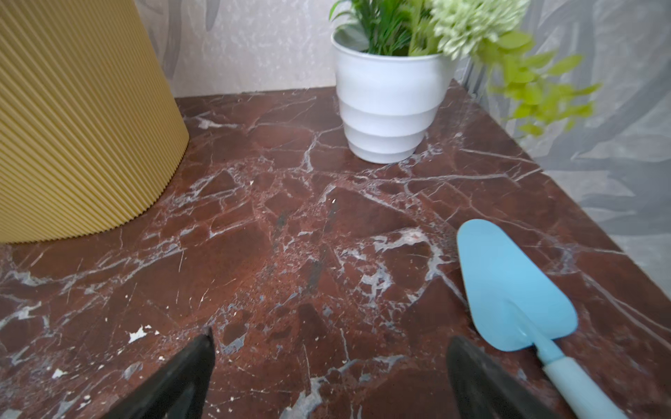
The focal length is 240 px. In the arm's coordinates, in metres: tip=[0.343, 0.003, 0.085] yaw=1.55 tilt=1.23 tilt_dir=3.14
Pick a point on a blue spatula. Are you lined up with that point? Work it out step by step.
Blue spatula: pixel (507, 291)
Where the gripper would land if lowered vertically: (329, 385)
Gap right in the picture ≈ 0.136 m
Gap up in the picture ≈ 0.052 m
Picture right, in the arm's axes = (cos(yaw), sin(yaw)) = (cos(1.55), sin(1.55)) = (0.021, 1.000)
Picture up, in the arm's axes = (-sin(yaw), cos(yaw)) = (-1.000, 0.021)
Move = gap right × picture right + gap up × picture up = 0.136 × (0.021, 1.000) + 0.052 × (-1.000, 0.021) = (-0.049, 0.137) m
Target = tip + move = (0.343, 0.003) + (-0.049, 0.137) = (0.294, 0.140) m
Length of the move = √((-0.049)² + 0.137²) = 0.145 m
Lined up (within 0.02 m)? 0.145 ≥ 0.02, so no
